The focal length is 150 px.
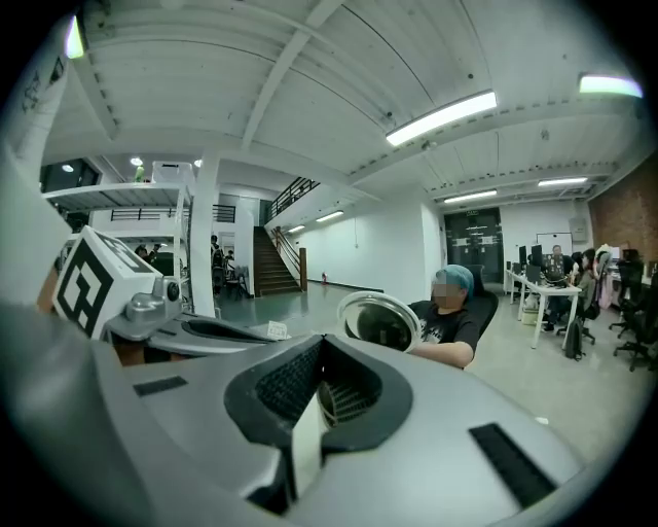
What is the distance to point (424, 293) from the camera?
3.04 metres

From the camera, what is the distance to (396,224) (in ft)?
11.58

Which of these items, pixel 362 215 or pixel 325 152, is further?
pixel 362 215

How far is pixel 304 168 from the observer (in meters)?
2.35

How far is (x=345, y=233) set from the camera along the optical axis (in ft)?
15.94

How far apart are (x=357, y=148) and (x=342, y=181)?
0.80 metres

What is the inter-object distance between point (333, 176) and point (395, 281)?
2754 millimetres

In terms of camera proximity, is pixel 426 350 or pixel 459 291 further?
pixel 459 291

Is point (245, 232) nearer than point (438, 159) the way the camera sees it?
No

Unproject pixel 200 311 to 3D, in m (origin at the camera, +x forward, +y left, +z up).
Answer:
(1.427, 1.424, -0.577)

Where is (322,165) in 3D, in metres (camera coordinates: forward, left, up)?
(2.570, 0.083, 1.737)

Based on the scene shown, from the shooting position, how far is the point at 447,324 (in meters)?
0.65

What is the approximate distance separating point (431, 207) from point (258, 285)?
5026 mm

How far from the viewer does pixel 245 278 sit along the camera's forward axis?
3.63m

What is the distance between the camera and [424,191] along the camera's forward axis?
10.770 ft

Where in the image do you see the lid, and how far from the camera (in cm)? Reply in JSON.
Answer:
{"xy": [378, 321], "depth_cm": 21.1}

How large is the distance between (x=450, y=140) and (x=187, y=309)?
3759 millimetres

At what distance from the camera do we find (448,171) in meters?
2.41
